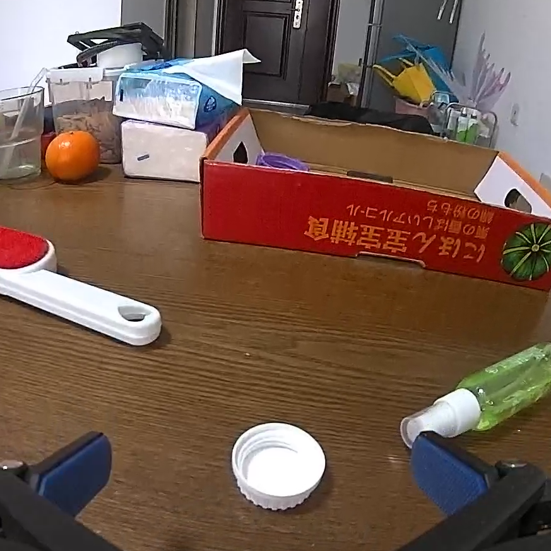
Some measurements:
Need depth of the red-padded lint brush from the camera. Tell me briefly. Roughly 301 millimetres from the viewpoint.
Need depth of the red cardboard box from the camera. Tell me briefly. Roughly 375 millimetres from the viewpoint.
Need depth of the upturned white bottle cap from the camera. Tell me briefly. Roughly 206 millimetres from the viewpoint.
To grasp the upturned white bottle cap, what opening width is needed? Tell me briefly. Close to 43 millimetres.
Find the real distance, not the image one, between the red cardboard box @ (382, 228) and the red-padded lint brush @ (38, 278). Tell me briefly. Approximately 268 millimetres.
